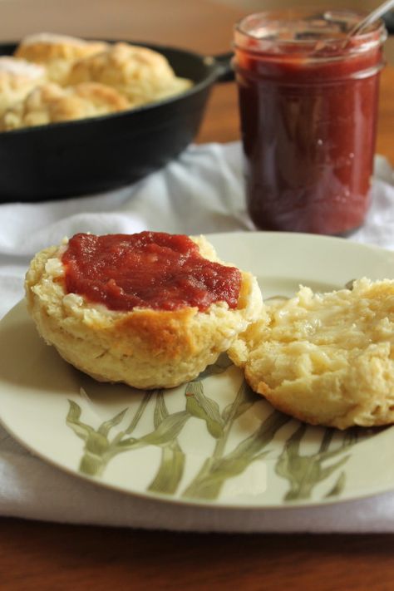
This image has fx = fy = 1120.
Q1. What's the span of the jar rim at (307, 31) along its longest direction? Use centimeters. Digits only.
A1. 6.9

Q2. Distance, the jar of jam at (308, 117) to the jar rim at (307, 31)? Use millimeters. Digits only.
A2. 52

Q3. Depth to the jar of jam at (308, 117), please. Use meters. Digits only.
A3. 0.491

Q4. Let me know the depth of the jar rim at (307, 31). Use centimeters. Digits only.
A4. 51.8

